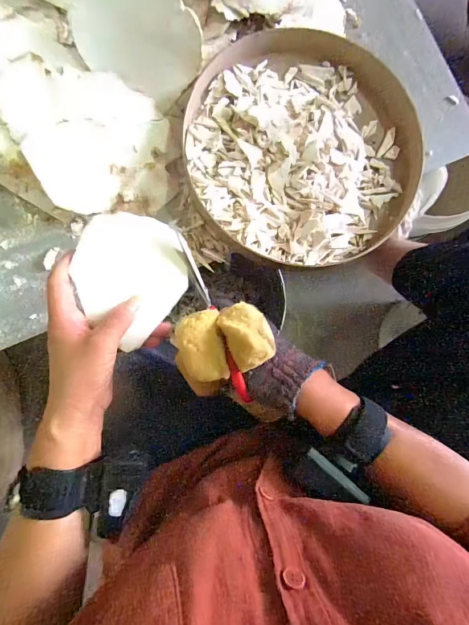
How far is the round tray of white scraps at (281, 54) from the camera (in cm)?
42.9
